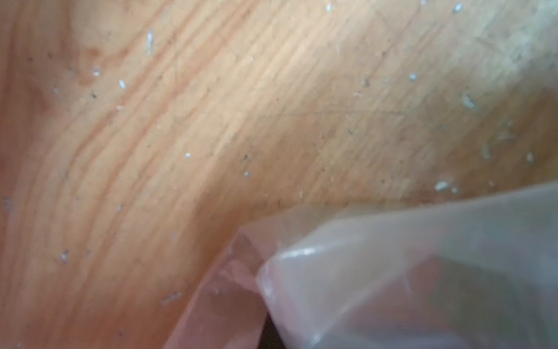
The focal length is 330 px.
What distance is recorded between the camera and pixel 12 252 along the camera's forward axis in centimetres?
9.3

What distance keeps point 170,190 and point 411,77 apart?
67mm

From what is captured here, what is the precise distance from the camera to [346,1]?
74mm

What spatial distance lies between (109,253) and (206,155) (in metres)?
0.038

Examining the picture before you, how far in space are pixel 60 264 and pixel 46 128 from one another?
0.116 ft

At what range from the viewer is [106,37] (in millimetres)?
76

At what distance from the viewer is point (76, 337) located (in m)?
0.101

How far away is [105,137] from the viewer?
84 millimetres

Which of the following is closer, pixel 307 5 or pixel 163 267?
pixel 307 5

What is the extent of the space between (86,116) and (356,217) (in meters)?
0.073

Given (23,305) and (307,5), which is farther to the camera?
(23,305)

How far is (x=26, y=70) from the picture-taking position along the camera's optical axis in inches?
3.10

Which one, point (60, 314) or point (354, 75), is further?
point (60, 314)

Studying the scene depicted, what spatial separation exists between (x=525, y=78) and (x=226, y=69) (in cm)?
7.4

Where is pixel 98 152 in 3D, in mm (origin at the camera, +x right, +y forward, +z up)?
(-46, 85, 6)

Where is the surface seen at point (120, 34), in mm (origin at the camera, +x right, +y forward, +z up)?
(-38, 76, 32)

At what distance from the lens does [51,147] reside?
84 mm

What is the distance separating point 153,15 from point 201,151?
33 mm

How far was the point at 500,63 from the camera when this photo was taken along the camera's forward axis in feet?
0.254

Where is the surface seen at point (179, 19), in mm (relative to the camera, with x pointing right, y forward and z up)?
(-23, 75, 35)

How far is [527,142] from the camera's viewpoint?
83 millimetres
